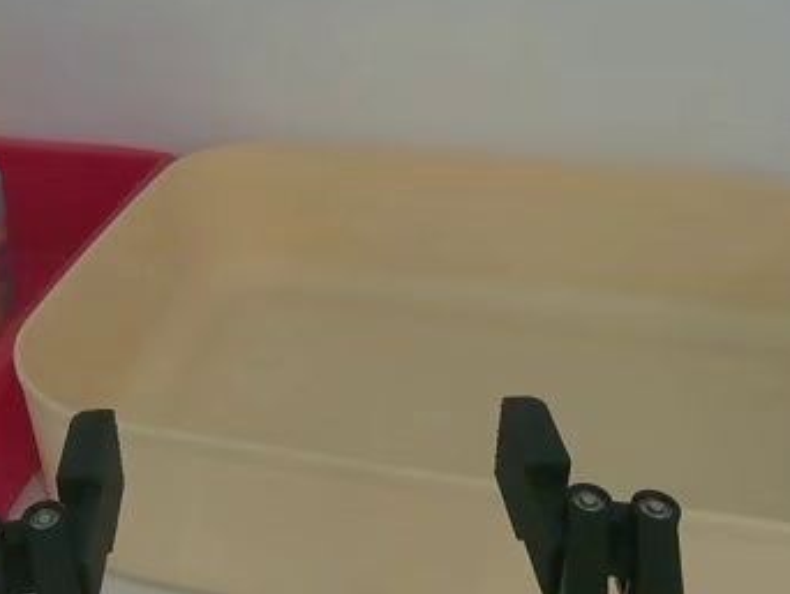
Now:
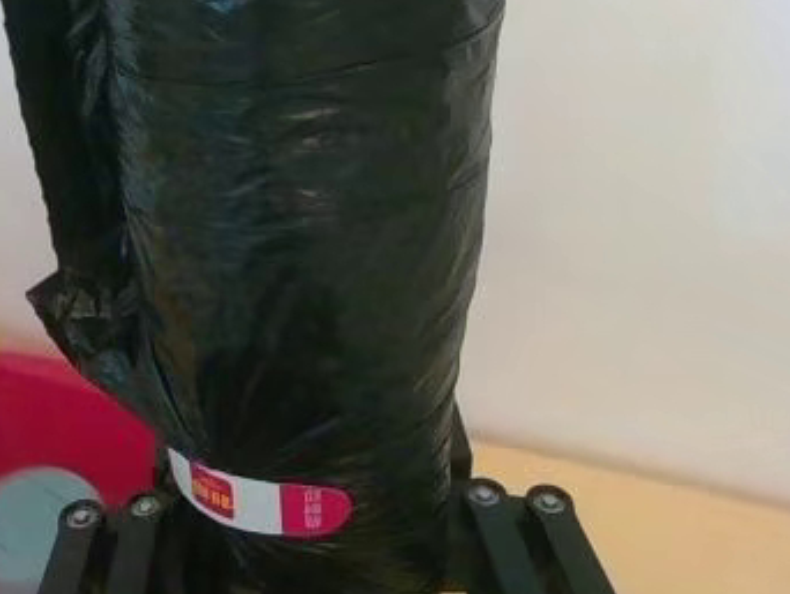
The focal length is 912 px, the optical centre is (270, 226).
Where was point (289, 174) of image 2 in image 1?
moved
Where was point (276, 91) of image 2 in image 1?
moved
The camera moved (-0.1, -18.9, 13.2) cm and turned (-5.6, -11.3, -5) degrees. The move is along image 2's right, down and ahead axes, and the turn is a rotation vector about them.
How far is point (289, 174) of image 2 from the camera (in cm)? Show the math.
Same point in image 1: it moved, so can't triangulate
Depth by eye ≈ 9.0 cm
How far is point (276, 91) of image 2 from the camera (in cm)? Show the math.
Same point in image 1: it moved, so can't triangulate
Depth by eye ≈ 8.6 cm
